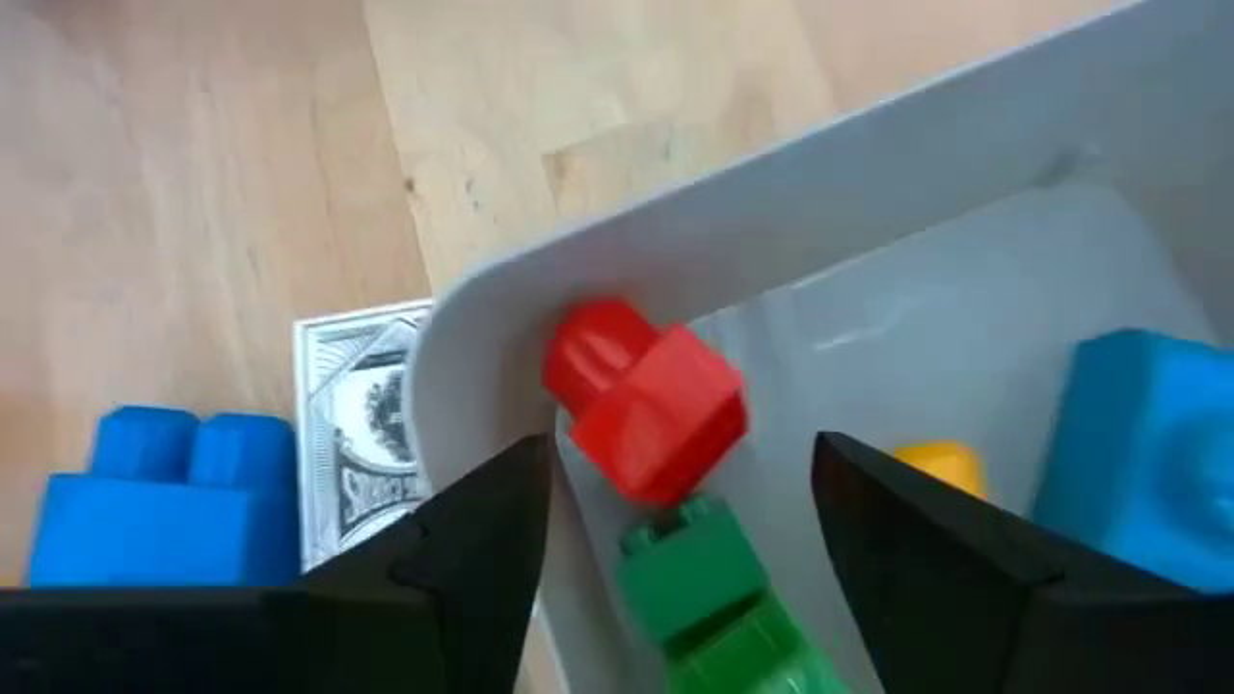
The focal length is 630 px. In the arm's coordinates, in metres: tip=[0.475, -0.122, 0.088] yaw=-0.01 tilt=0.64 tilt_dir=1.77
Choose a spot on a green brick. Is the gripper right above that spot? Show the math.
Green brick: pixel (714, 587)
Where the gripper would land: (682, 459)
Error right in the picture ≈ 0.005 m
Error up in the picture ≈ -0.025 m
Picture right, in the arm's axes = (cos(yaw), sin(yaw)) = (cos(-0.01), sin(-0.01)) = (1.000, -0.010)
Picture up, in the arm's axes = (-sin(yaw), cos(yaw)) = (0.010, 1.000)
Move = error right × picture right + error up × picture up = 0.005 × (1.000, -0.010) + (-0.025) × (0.010, 1.000) = (0.005, -0.025) m
New position = tip + move = (0.475, -0.122) + (0.005, -0.025) = (0.480, -0.147) m
Length of the move = √(0.005² + (-0.025)²) = 0.025 m
Lined up (within 0.02 m)? 0.025 ≥ 0.02, so no
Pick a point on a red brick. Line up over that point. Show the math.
Red brick: pixel (646, 407)
Where the gripper would land: (682, 459)
Error right in the picture ≈ -0.006 m
Error up in the picture ≈ 0.010 m
Picture right, in the arm's axes = (cos(yaw), sin(yaw)) = (cos(-0.01), sin(-0.01)) = (1.000, -0.010)
Picture up, in the arm's axes = (-sin(yaw), cos(yaw)) = (0.010, 1.000)
Move = error right × picture right + error up × picture up = -0.006 × (1.000, -0.010) + 0.010 × (0.010, 1.000) = (-0.006, 0.010) m
New position = tip + move = (0.475, -0.122) + (-0.006, 0.010) = (0.469, -0.112) m
Length of the move = √((-0.006)² + 0.010²) = 0.012 m
Lined up before moving (within 0.02 m)? 0.012 < 0.02, so yes
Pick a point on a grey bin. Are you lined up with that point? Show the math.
Grey bin: pixel (907, 176)
Where the gripper would land: (682, 459)
Error right in the picture ≈ 0.051 m
Error up in the picture ≈ 0.064 m
Picture right, in the arm's axes = (cos(yaw), sin(yaw)) = (cos(-0.01), sin(-0.01)) = (1.000, -0.010)
Picture up, in the arm's axes = (-sin(yaw), cos(yaw)) = (0.010, 1.000)
Move = error right × picture right + error up × picture up = 0.051 × (1.000, -0.010) + 0.064 × (0.010, 1.000) = (0.052, 0.063) m
New position = tip + move = (0.475, -0.122) + (0.052, 0.063) = (0.527, -0.059) m
Length of the move = √(0.052² + 0.063²) = 0.082 m
Lined up (within 0.02 m)? 0.082 ≥ 0.02, so no
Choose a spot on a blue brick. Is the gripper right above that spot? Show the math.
Blue brick: pixel (1148, 434)
Where the gripper would land: (682, 459)
Error right in the picture ≈ 0.097 m
Error up in the picture ≈ 0.006 m
Picture right, in the arm's axes = (cos(yaw), sin(yaw)) = (cos(-0.01), sin(-0.01)) = (1.000, -0.010)
Picture up, in the arm's axes = (-sin(yaw), cos(yaw)) = (0.010, 1.000)
Move = error right × picture right + error up × picture up = 0.097 × (1.000, -0.010) + 0.006 × (0.010, 1.000) = (0.097, 0.005) m
New position = tip + move = (0.475, -0.122) + (0.097, 0.005) = (0.572, -0.117) m
Length of the move = √(0.097² + 0.005²) = 0.097 m
Lined up (within 0.02 m)? 0.097 ≥ 0.02, so no
